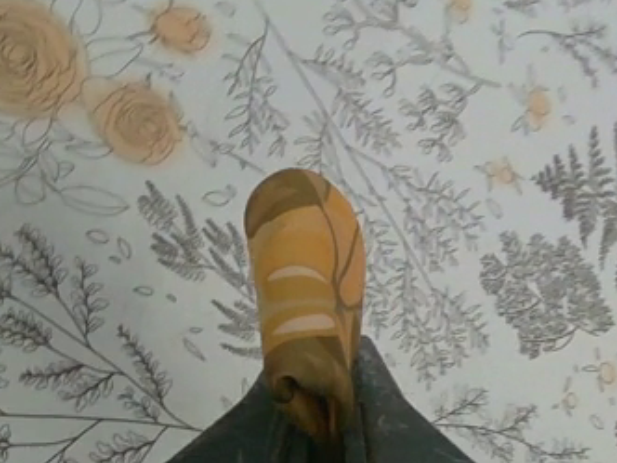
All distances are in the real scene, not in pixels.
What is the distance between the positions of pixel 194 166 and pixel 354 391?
170 millimetres

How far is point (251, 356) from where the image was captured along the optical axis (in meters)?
0.261

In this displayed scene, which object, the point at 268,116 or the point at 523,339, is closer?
the point at 268,116

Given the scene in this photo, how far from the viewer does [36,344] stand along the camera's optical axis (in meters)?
0.230

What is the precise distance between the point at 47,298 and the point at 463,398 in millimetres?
155

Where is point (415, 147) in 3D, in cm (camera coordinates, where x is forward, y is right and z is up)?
(31.6, 4.3, 3.3)

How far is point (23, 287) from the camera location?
23.2 cm

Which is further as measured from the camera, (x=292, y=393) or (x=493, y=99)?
(x=493, y=99)

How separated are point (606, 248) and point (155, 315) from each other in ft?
0.700

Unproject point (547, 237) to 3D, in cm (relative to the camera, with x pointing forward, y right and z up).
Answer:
(34.0, 10.3, -0.2)

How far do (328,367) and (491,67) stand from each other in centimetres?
27.4

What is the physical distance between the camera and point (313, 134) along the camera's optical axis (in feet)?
0.963

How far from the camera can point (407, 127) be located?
31.6cm

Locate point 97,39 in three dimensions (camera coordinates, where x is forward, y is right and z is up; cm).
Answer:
(26.2, -6.8, 6.2)

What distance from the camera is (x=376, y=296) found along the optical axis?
290 mm

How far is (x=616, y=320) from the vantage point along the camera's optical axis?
0.349 meters

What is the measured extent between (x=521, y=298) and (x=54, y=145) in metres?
0.190

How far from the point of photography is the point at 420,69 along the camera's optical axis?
32.7 cm

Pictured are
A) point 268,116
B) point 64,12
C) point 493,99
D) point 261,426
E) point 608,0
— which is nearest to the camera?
point 261,426

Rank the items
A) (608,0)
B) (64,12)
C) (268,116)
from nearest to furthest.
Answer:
(64,12) < (268,116) < (608,0)

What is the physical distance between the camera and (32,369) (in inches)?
8.97

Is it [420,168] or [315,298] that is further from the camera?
[420,168]
